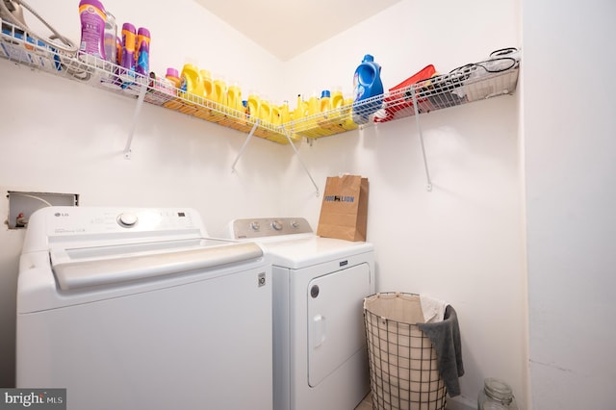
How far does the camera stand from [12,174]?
3.67 ft

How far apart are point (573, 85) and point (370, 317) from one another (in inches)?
52.1

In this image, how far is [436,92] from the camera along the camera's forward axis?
1.39 metres

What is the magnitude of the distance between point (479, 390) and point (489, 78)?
1.71 meters

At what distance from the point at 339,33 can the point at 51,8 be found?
1847mm

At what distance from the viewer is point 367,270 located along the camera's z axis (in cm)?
161

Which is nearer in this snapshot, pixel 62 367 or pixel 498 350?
pixel 62 367

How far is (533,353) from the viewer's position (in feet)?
3.01

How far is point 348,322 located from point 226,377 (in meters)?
0.77

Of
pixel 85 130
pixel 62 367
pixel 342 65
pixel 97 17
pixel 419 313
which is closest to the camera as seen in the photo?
pixel 62 367

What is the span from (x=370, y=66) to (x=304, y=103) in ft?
1.78

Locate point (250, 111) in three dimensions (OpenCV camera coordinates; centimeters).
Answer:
(-42, -69, 181)

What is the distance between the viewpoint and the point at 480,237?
1.44 metres

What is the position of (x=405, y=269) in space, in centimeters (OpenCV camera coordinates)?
(67, 44, 170)

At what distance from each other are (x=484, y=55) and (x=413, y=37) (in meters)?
0.50

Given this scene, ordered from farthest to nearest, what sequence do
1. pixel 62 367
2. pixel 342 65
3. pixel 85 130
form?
1. pixel 342 65
2. pixel 85 130
3. pixel 62 367

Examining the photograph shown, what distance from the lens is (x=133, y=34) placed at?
124cm

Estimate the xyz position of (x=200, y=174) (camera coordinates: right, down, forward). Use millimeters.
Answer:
(-780, -220, 1793)

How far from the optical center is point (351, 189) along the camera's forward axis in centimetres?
183

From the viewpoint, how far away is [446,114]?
1571mm

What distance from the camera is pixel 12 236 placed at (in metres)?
1.11

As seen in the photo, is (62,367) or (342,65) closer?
(62,367)
